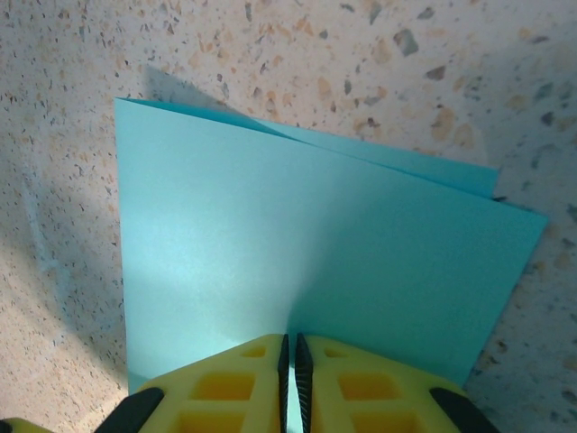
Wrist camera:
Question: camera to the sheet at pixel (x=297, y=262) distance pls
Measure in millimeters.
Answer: 84 millimetres

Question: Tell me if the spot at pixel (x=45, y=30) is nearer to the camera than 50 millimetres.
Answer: Nope

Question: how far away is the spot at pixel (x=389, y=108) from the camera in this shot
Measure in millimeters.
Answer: 66 millimetres

